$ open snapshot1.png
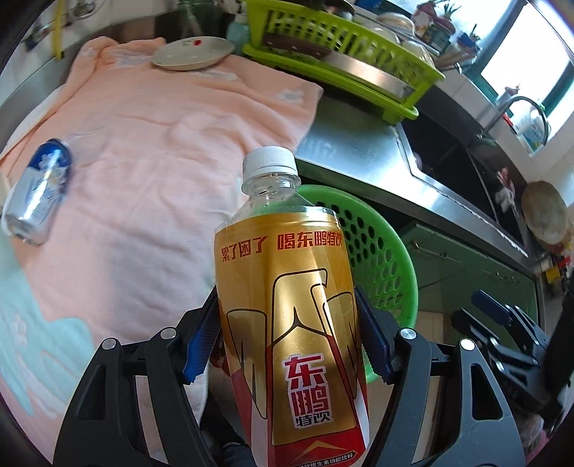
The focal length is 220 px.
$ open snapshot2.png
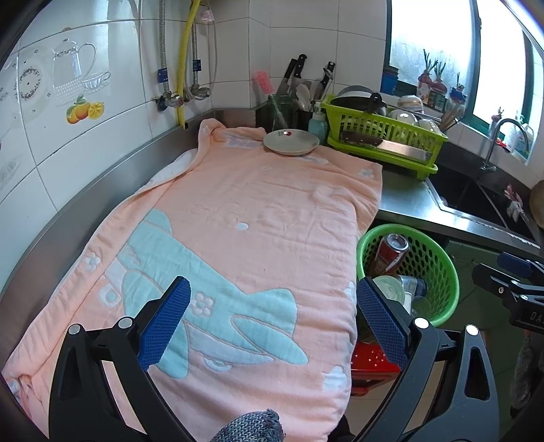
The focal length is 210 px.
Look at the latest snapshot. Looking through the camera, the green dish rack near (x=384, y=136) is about 53.5 cm away.
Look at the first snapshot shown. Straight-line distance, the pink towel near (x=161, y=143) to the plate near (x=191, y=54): 31.2 cm.
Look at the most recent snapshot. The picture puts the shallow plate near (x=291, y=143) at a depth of 67.2 cm.
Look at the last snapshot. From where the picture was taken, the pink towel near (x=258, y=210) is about 42.6 cm away.
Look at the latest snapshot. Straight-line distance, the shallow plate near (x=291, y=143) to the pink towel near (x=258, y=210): 35.4 cm.
